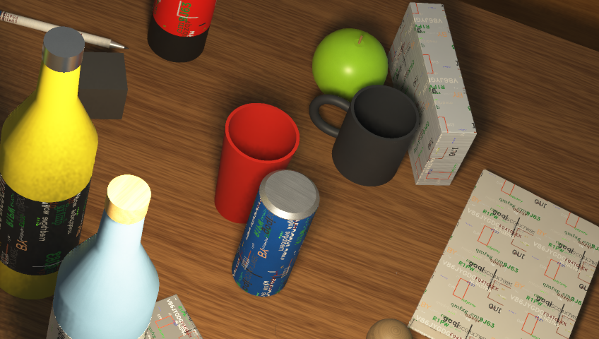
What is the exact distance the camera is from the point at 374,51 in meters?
1.44

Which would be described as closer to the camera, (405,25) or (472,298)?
(472,298)

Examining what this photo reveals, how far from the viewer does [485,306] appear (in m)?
1.34

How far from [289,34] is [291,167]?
176 mm

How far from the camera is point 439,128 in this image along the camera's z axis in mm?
1373

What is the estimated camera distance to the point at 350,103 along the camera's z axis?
4.537 ft

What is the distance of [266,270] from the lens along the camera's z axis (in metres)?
1.27

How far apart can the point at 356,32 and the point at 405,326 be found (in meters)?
0.33

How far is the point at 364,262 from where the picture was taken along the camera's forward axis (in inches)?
53.72

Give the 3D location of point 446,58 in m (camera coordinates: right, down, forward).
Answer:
(0.146, -0.111, 1.426)

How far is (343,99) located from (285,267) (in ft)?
0.66

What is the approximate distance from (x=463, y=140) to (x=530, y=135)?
0.507ft

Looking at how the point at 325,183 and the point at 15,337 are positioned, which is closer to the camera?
the point at 15,337

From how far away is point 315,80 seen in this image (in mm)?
1456

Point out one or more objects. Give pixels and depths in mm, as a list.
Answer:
- block (103,85): 1361 mm
- mug (362,146): 1377 mm

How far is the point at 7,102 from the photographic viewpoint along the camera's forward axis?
4.531 feet

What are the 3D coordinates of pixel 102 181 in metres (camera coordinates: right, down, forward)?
(-0.186, 0.011, 1.351)

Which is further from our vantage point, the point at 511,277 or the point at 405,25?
the point at 405,25
